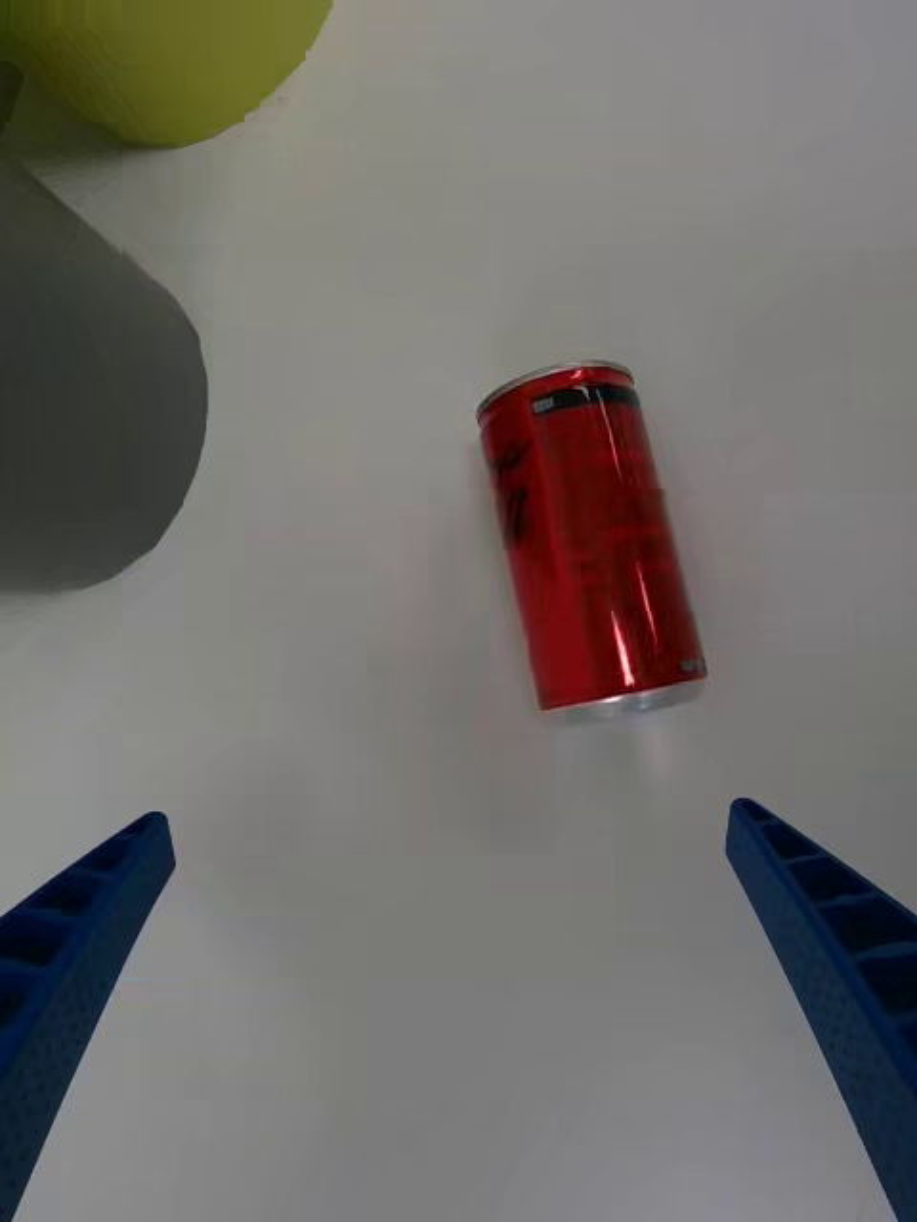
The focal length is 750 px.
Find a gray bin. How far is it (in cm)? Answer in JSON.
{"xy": [79, 421], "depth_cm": 25.7}
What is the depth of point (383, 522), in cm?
29.4
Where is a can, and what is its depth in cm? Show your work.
Location: (589, 541)
Edge pixels: (554, 370), (627, 711)
Span in the image = sqrt((627 - 554)^2 + (711 - 370)^2) = 349 px
Actual span: about 10.3 cm
Depth = focal length * actual span / span in the image = 750 * 10.3 / 349 = 22.1 cm
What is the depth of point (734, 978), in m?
0.24
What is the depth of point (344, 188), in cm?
30.8
